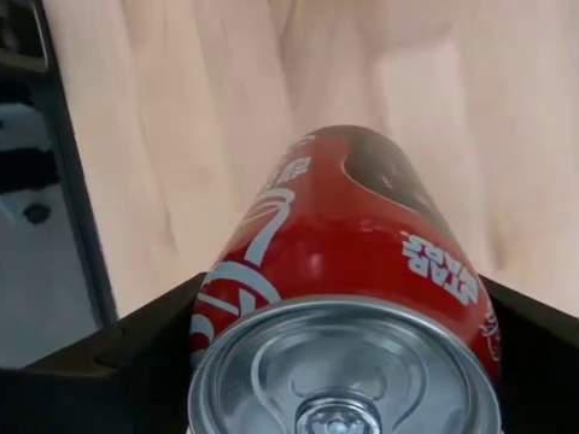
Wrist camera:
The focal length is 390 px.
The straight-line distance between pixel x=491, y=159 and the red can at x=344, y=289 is 16.7 cm.
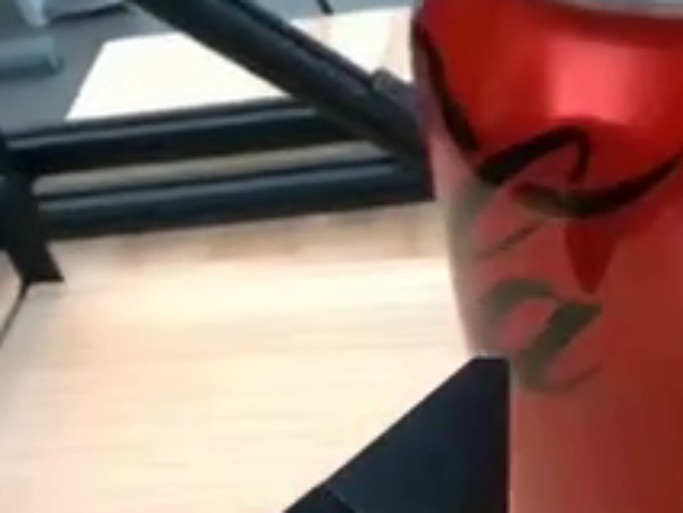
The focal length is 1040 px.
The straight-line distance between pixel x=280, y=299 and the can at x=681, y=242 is 16.3 cm.
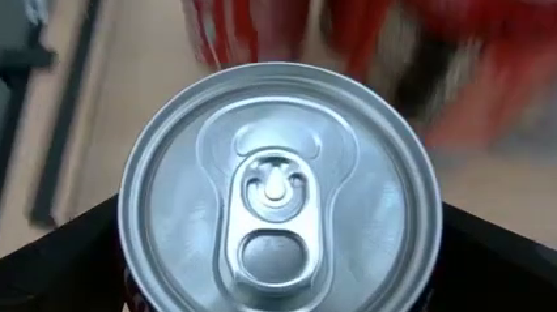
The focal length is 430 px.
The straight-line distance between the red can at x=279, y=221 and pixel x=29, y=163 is 36.3 cm.
